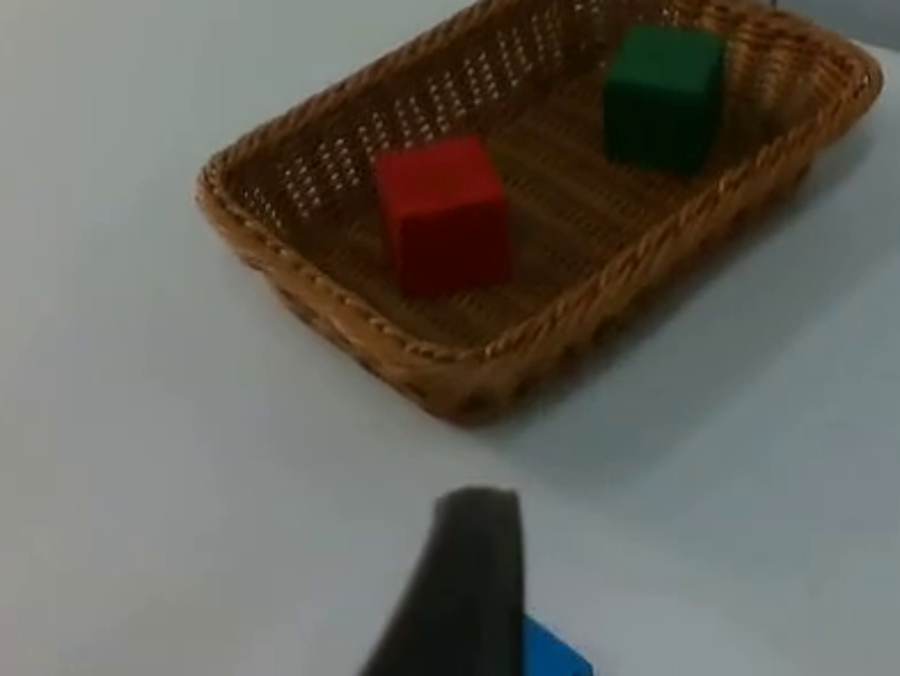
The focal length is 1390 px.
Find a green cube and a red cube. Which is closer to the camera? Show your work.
Green cube: pixel (665, 81), depth ≈ 66.0 cm
Red cube: pixel (445, 207), depth ≈ 60.0 cm
Compare the depths: 60.0 < 66.0
Closer to the camera: red cube
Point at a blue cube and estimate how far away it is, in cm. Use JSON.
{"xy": [557, 672], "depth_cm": 44.6}
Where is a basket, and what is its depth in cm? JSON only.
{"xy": [511, 74], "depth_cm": 73.0}
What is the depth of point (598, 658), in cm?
50.3
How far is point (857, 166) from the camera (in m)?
0.698
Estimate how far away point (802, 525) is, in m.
0.540
